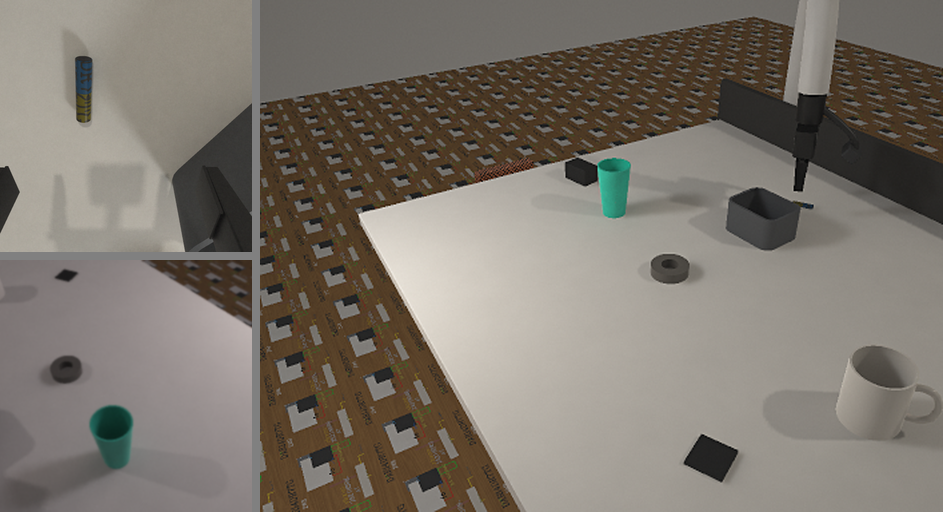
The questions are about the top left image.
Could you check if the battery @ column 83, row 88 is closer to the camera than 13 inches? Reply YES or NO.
YES
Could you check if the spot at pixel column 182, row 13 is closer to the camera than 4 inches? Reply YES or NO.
NO
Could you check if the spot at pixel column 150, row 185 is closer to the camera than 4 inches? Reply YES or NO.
NO
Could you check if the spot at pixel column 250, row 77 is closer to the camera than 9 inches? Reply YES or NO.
YES
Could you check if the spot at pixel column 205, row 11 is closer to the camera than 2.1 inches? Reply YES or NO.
NO
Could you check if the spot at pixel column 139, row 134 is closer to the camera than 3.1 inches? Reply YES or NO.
NO
